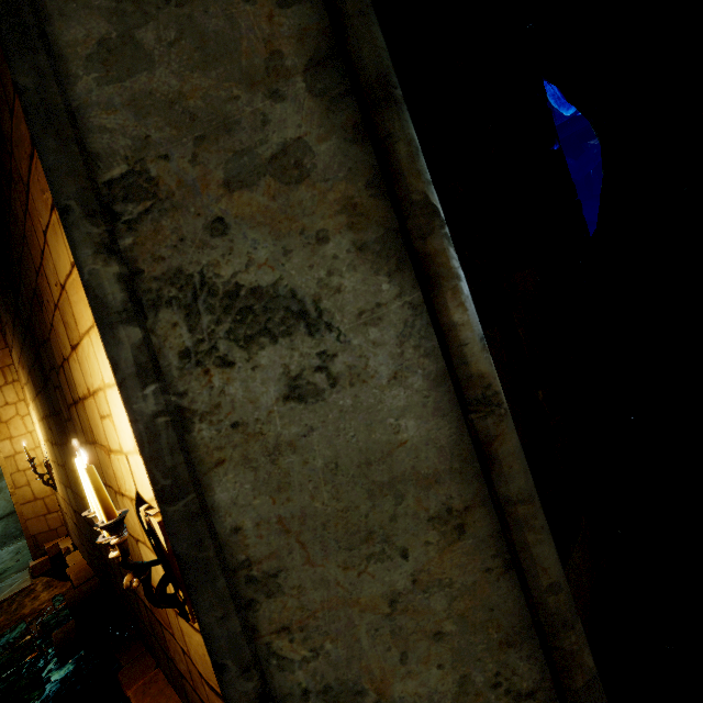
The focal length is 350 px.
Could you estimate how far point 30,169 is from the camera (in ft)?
6.72

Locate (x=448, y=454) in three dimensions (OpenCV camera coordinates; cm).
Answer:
(22, 23, 79)

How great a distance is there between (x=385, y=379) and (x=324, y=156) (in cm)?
52

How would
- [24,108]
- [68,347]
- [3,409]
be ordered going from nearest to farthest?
[24,108] → [68,347] → [3,409]

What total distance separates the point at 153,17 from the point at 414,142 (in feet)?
2.12

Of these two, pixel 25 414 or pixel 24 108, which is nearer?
pixel 24 108

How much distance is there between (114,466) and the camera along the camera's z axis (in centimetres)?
230

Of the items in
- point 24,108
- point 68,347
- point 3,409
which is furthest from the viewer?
point 3,409

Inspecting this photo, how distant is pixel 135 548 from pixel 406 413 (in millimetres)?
2634

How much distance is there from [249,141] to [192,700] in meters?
3.28

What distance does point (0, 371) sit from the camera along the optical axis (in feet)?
22.2

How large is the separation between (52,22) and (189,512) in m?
1.12

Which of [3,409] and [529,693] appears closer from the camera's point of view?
[529,693]

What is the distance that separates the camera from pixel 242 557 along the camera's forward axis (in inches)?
30.9

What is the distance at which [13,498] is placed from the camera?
689 cm

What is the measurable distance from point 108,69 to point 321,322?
0.73 m

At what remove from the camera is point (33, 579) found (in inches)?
265

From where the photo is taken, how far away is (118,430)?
200cm

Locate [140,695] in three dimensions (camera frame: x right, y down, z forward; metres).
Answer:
(-1.64, 2.68, 2.73)

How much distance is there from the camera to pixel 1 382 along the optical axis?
6773 millimetres

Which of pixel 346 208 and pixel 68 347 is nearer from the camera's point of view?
pixel 346 208

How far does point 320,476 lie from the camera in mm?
785

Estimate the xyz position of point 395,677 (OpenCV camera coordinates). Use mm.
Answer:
(100, 729, 787)
